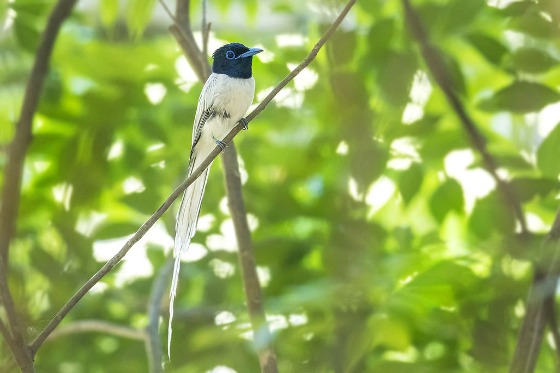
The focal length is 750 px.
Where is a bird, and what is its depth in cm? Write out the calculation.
Pixel: (210, 134)
Endpoints: (169, 357), (237, 42)
Size in the image = √((237 - 169)² + (357 - 42)²) = 322 px
Real size ≈ 34.5 cm
Distance = focal length × real size / size in the image = 750 × 34.5 / 322 = 80.4 cm
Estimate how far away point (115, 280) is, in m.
1.049
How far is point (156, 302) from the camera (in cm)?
99.3
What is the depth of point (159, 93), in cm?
104.2
